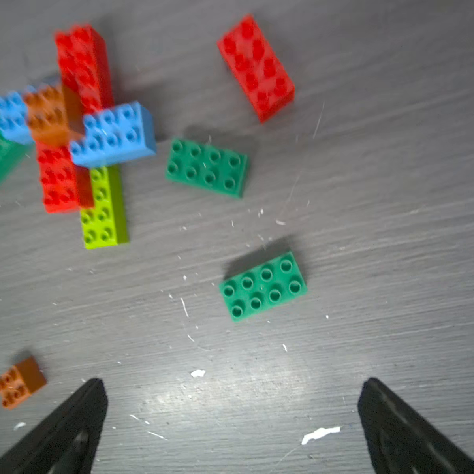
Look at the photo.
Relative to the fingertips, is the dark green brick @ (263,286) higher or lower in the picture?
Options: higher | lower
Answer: higher
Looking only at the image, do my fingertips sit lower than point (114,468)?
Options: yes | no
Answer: no
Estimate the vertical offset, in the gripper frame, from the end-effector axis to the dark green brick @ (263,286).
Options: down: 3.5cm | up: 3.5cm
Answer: down: 3.5cm
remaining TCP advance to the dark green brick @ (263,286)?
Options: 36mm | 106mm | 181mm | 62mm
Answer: 106mm
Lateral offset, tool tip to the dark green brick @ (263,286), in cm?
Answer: Right: 1.8cm
